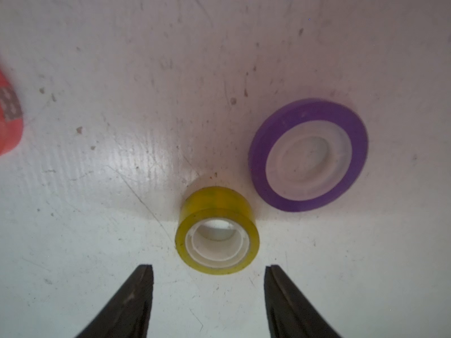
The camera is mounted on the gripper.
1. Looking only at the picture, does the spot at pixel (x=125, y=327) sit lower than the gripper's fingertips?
yes
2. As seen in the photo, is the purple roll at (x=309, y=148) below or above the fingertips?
above
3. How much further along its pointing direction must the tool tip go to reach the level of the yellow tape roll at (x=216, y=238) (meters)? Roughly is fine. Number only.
0.03
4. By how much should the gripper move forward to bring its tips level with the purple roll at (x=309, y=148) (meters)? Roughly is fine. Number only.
0.03
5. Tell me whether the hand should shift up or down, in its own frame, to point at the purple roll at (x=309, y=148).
up
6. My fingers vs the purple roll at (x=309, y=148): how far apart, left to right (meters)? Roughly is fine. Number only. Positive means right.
0.05
